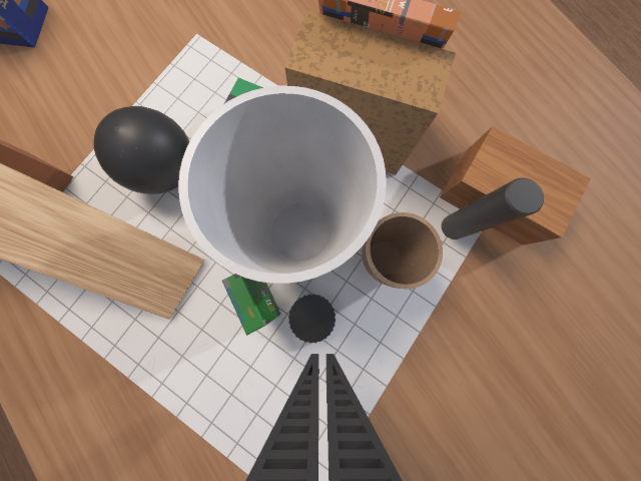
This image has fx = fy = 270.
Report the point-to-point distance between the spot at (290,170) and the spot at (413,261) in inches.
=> approximately 5 inches
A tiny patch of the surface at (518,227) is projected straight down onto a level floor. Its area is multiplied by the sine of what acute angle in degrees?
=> approximately 0°
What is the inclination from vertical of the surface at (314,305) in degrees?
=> approximately 90°
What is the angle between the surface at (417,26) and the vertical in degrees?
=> approximately 16°
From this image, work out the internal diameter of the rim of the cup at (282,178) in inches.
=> approximately 3 inches
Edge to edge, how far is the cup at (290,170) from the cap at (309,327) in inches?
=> approximately 1 inch
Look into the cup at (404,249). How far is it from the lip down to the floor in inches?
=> approximately 2 inches
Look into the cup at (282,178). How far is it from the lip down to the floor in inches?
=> approximately 5 inches
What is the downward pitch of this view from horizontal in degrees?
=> approximately 81°
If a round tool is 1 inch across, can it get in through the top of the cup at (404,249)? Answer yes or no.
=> yes
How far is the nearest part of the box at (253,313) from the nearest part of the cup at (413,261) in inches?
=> approximately 3 inches
